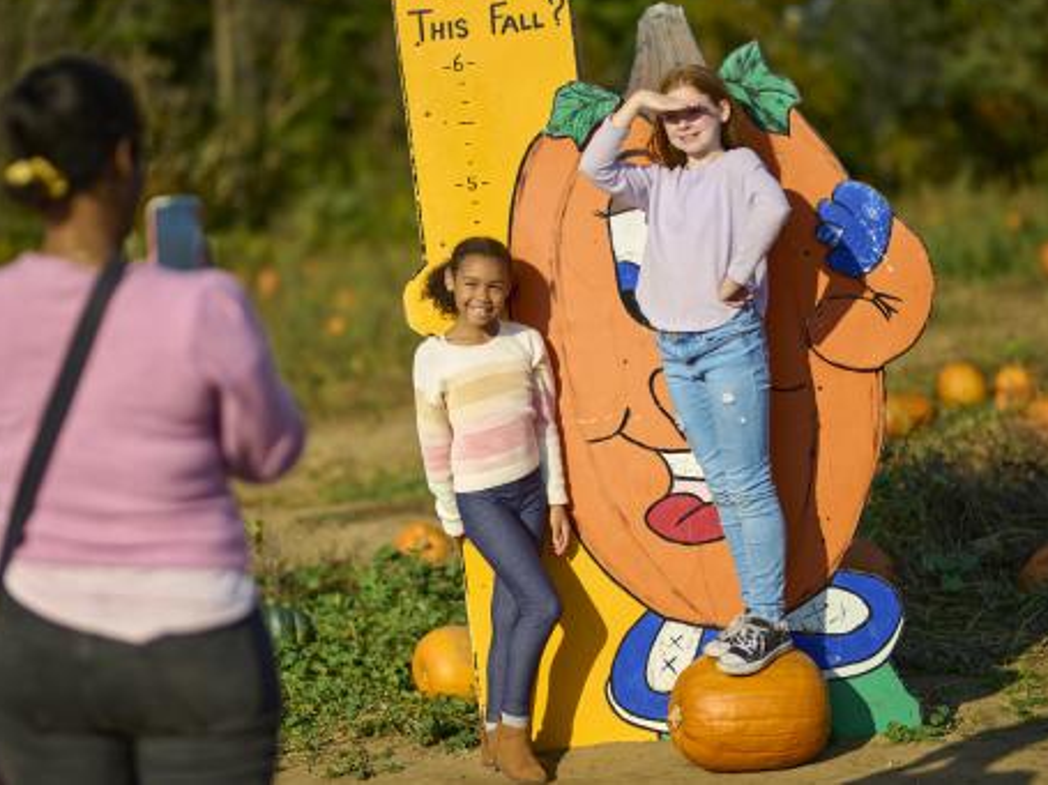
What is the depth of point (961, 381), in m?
9.477
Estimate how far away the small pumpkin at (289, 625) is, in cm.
658.6
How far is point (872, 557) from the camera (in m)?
5.854
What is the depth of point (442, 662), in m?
5.941
